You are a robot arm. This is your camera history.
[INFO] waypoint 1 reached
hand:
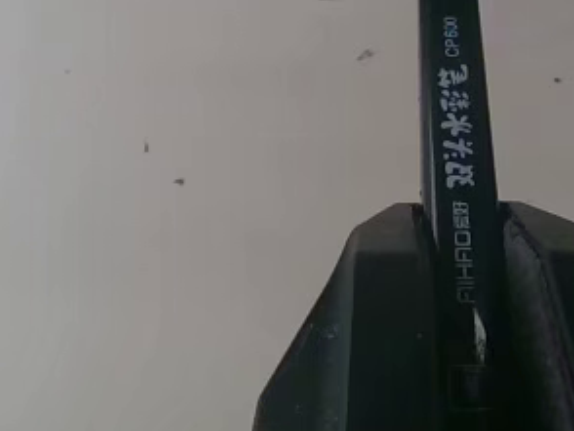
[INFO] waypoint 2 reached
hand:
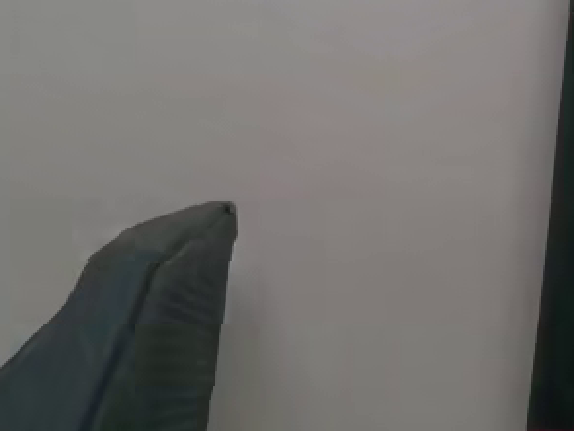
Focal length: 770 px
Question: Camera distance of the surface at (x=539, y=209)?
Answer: The surface at (x=539, y=209) is at a depth of 104 millimeters.

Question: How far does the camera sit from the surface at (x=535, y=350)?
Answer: The camera sees the surface at (x=535, y=350) at a depth of 91 millimeters.

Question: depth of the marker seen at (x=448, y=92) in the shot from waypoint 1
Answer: The camera is separated from the marker seen at (x=448, y=92) in the shot from waypoint 1 by 96 millimeters.

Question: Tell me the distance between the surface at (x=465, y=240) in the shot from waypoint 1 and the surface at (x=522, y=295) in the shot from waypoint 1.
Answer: Going straight from the surface at (x=465, y=240) in the shot from waypoint 1 to the surface at (x=522, y=295) in the shot from waypoint 1 covers 11 millimeters.

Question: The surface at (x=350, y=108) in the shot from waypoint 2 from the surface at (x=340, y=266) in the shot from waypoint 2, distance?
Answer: The distance of the surface at (x=350, y=108) in the shot from waypoint 2 from the surface at (x=340, y=266) in the shot from waypoint 2 is about 24 millimeters.

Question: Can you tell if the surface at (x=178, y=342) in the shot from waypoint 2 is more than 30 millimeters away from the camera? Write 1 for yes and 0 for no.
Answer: 1

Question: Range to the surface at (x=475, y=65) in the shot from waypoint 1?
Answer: Relative to the camera, the surface at (x=475, y=65) in the shot from waypoint 1 sits at a depth of 98 millimeters.

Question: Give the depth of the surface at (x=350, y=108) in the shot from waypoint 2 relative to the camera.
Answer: From the lens, the surface at (x=350, y=108) in the shot from waypoint 2 is about 113 millimeters away.

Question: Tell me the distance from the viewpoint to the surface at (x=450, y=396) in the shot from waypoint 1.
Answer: The range from the camera to the surface at (x=450, y=396) in the shot from waypoint 1 is 78 millimeters.

